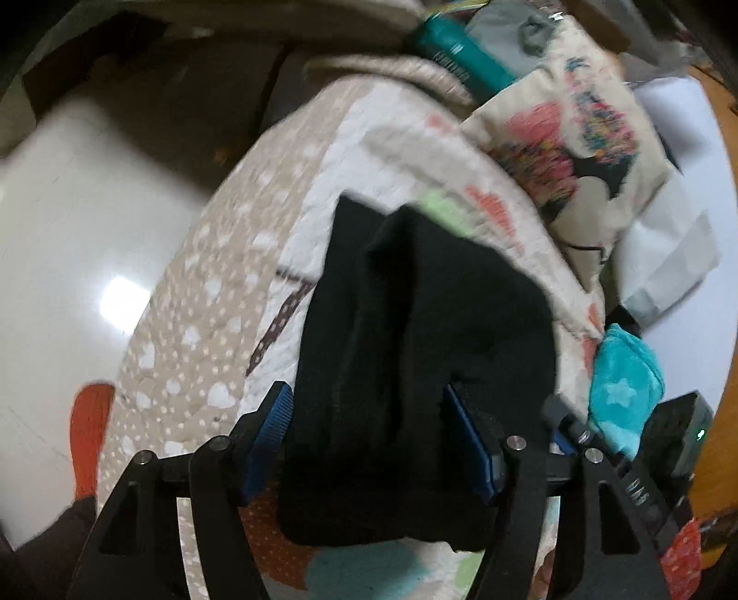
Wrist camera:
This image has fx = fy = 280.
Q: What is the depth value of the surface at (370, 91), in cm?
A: Approximately 25.0 cm.
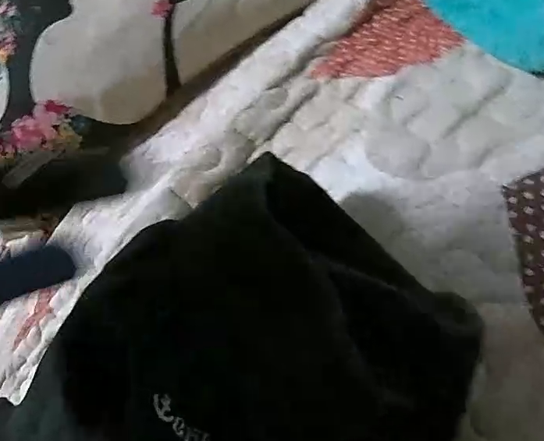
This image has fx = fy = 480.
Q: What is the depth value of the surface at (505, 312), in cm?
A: Approximately 12.0 cm.
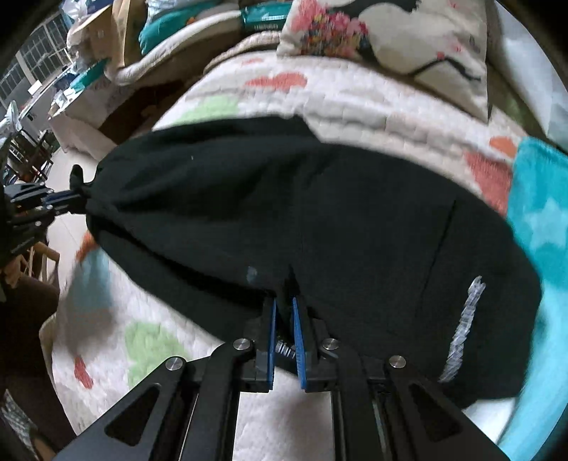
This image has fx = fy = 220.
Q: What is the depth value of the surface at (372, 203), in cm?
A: Approximately 15.0 cm.
